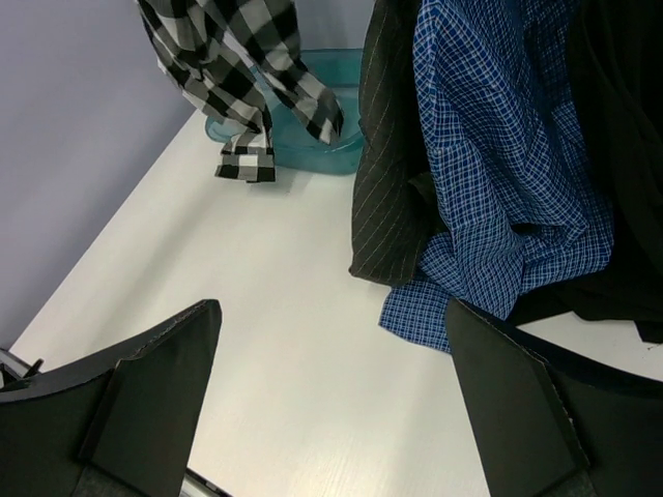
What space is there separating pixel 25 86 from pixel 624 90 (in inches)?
35.03

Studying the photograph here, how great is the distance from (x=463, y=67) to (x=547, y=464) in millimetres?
249

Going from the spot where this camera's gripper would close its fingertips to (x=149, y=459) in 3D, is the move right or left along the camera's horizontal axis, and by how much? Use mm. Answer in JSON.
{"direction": "left", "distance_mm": 42}

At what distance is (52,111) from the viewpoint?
758 mm

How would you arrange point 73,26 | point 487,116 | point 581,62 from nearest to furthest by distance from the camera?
point 581,62 → point 487,116 → point 73,26

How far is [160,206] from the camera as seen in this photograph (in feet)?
2.67

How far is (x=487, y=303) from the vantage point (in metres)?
0.40

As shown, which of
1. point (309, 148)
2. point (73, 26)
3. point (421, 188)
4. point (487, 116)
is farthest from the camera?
point (73, 26)

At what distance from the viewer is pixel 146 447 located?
0.09m

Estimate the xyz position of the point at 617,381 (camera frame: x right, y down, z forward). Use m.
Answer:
(0.051, 0.023, 0.072)

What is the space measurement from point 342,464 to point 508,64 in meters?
0.41

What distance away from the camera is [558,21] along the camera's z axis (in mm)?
379

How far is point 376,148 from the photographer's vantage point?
1.037 ft

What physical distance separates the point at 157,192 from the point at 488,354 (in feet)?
2.82

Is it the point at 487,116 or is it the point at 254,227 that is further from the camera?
the point at 254,227

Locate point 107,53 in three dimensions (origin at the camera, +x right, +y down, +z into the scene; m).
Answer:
(-0.468, -0.409, 0.821)

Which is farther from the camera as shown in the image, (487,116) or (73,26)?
(73,26)

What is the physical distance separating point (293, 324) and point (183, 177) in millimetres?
466

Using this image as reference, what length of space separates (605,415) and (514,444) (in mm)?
38

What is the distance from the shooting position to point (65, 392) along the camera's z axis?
0.07 m

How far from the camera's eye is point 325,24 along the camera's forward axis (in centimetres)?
74.0

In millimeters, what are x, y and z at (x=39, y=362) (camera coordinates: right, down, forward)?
(-492, 183, 667)

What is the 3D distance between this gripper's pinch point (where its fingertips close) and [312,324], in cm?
39.8

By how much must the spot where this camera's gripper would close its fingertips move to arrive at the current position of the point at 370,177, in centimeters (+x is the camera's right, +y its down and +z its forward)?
(3.1, -8.2, 18.9)

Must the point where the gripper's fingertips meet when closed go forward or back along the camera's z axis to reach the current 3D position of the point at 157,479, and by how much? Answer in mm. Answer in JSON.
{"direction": "back", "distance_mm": 51}

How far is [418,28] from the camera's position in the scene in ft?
0.80

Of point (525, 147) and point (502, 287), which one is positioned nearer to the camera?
point (525, 147)
